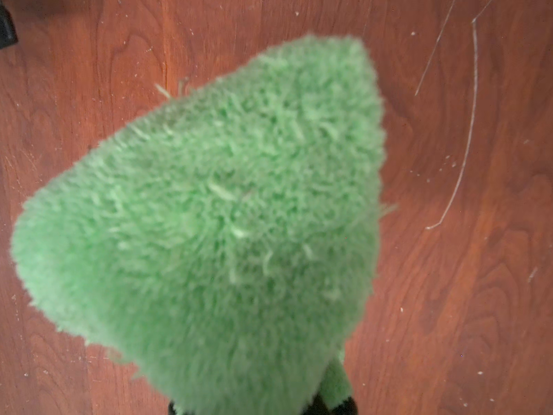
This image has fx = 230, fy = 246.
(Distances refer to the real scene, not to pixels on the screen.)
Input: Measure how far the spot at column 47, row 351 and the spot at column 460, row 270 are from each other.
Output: 36.2 centimeters
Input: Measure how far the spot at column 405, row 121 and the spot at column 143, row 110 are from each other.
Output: 17.6 centimeters
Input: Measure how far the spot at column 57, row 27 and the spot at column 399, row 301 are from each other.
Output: 30.5 centimeters
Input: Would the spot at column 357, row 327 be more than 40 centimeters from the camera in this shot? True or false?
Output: False
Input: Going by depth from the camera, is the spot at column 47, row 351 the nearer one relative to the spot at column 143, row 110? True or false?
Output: False
